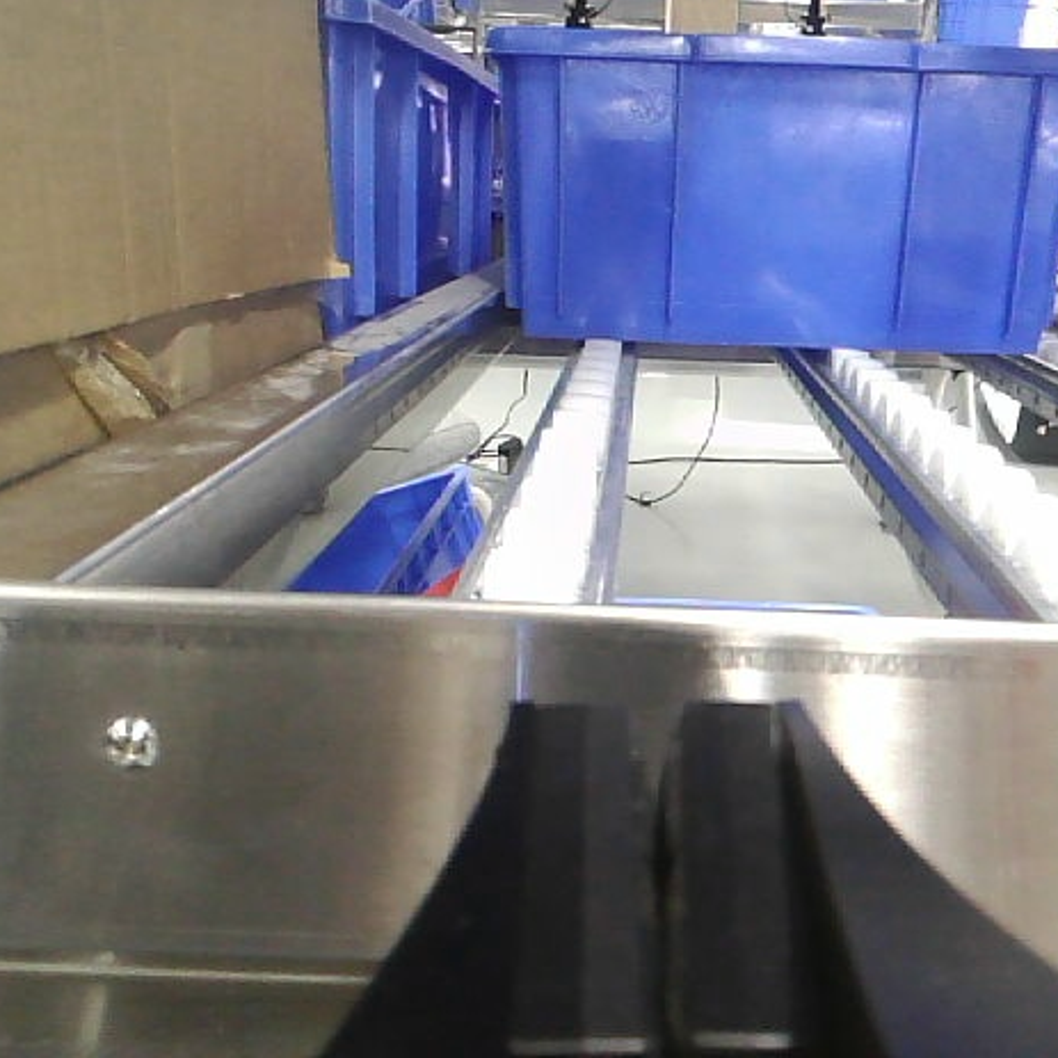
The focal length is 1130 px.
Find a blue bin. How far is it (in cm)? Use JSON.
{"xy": [787, 167], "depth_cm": 66.9}
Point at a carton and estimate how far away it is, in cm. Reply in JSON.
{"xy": [99, 167], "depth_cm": 33.6}
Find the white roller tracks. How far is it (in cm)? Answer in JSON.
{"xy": [992, 499], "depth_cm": 38.9}
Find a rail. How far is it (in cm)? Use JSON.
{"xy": [259, 762], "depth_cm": 20.5}
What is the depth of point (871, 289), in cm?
70.5
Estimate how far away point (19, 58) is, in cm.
29.8
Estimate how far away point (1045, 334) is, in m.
0.75
